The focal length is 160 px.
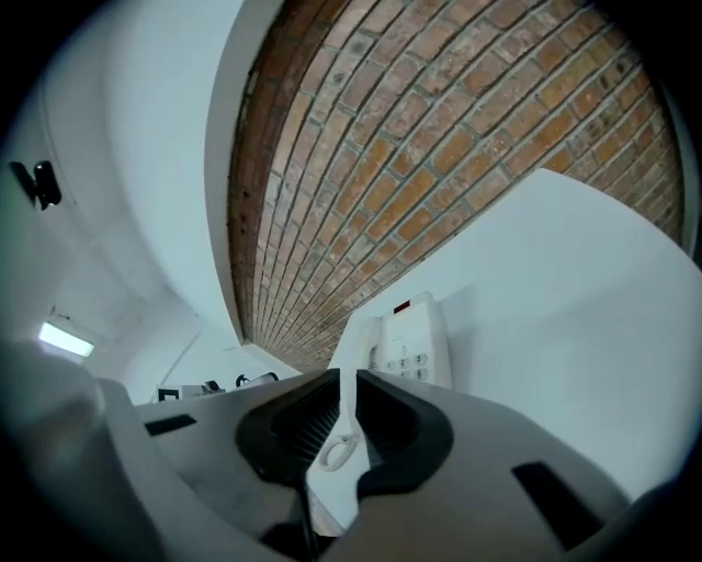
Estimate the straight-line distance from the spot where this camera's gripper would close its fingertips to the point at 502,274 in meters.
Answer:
0.26

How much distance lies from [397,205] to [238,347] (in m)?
2.52

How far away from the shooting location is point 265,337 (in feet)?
5.23

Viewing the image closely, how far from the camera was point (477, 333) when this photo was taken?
19.2 cm

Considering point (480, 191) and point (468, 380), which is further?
point (480, 191)

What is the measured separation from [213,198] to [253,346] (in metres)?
2.20

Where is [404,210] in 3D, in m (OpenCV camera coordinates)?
(0.130, -0.180, 0.382)

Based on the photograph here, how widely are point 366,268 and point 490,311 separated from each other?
0.39m

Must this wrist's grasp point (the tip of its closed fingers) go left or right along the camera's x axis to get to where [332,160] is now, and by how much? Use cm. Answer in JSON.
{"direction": "left", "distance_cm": 4.0}

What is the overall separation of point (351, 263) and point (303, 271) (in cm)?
23.3

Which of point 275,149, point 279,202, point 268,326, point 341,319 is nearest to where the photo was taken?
point 275,149

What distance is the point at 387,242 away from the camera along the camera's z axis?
456mm

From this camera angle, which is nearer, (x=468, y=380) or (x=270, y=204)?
(x=468, y=380)

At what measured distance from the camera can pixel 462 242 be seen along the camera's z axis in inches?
13.26

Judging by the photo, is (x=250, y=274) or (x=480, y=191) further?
(x=250, y=274)

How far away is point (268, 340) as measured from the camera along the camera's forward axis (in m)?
1.65

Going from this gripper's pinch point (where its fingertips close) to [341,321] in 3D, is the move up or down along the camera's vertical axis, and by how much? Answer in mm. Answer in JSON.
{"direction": "down", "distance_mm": 142}

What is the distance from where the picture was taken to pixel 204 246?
565 millimetres

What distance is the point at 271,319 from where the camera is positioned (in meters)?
1.18

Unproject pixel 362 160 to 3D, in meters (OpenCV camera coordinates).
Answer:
(0.024, -0.282, 0.333)

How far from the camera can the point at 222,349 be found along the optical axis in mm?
1795

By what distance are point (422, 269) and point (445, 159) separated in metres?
0.27

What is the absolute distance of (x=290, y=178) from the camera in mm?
415

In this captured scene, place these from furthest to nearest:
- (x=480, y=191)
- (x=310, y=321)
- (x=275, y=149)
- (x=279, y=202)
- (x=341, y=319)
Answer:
(x=310, y=321) → (x=341, y=319) → (x=279, y=202) → (x=275, y=149) → (x=480, y=191)

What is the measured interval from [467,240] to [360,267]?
331 millimetres

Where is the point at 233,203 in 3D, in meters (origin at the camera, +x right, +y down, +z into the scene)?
(-0.470, -0.313, 0.537)

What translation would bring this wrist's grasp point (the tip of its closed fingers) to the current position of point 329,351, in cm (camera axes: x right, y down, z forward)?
(-16.1, 46.6, 108.0)
